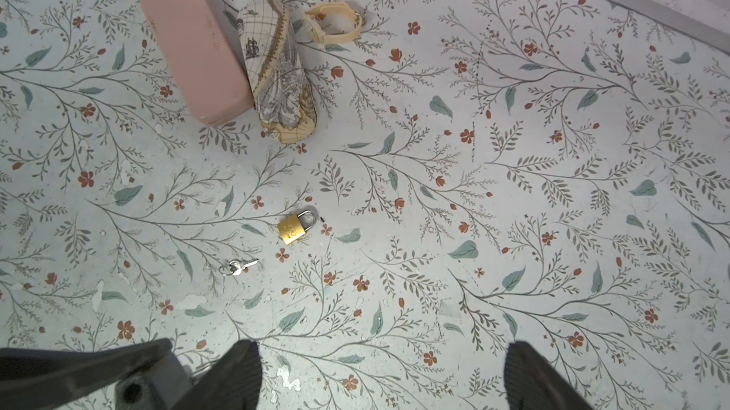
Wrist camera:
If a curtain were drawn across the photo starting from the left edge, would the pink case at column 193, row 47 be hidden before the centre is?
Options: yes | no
yes
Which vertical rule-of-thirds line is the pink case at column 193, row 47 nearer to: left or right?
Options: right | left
left
